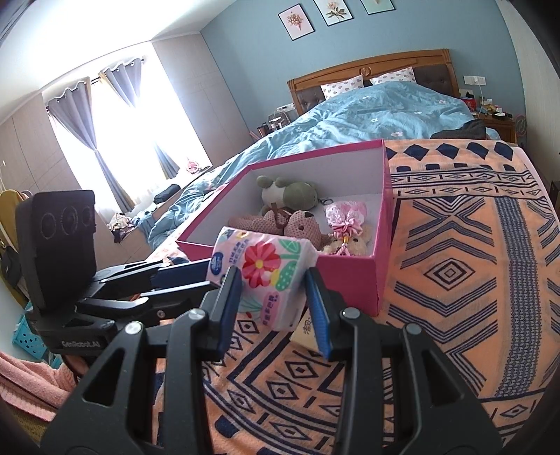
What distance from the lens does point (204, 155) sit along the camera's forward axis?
2509 mm

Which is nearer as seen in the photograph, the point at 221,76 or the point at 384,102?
the point at 384,102

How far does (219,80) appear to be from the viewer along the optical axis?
8.045ft

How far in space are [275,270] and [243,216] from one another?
1.012ft

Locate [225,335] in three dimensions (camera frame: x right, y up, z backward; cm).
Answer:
(-1.8, -4.5, -7.3)

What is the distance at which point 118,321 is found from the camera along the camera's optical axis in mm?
87

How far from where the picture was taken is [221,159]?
8.669 ft

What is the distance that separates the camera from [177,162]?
2464 mm

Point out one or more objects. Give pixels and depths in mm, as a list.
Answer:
- wooden headboard [370,66]: 1459 mm
- blue duvet [368,112]: 1206 mm

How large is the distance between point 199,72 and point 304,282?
3024mm

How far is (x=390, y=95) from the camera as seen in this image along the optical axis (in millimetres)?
1195

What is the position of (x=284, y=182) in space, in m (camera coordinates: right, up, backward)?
(0.026, 0.071, -0.410)

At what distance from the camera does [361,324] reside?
0.224ft

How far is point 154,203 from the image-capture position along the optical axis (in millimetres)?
2230

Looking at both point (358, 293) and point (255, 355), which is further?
point (255, 355)

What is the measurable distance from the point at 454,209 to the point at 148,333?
1.251 feet

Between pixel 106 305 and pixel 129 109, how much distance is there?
2733mm

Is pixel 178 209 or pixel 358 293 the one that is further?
pixel 178 209
